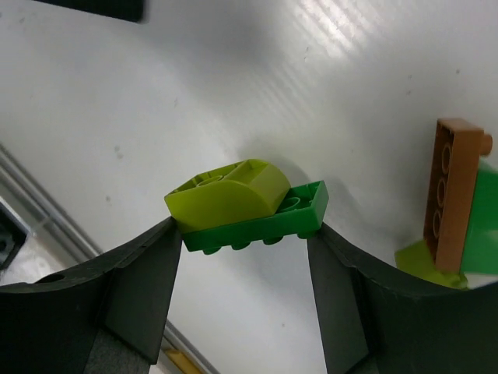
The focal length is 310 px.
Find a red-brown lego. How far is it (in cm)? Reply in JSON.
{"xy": [462, 142], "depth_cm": 11.6}
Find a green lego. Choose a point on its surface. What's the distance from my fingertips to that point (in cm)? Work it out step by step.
Where the fingertips would meet: pixel (243, 224), depth: about 14.9 cm
Green lego: pixel (243, 191), depth: about 11.9 cm
Ahead = object depth - fingertip depth = 11.9 - 14.9 = -3.0 cm
Right of the fingertips: about 0.1 cm
Down from the fingertips: about -1.7 cm
Total distance = sqrt(ahead^2 + right^2 + down^2) = sqrt((-3.0)^2 + 0.1^2 + (-1.7)^2) = 3.4 cm
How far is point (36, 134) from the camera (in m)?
0.23
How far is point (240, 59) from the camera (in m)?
0.16
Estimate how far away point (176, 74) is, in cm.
17.6
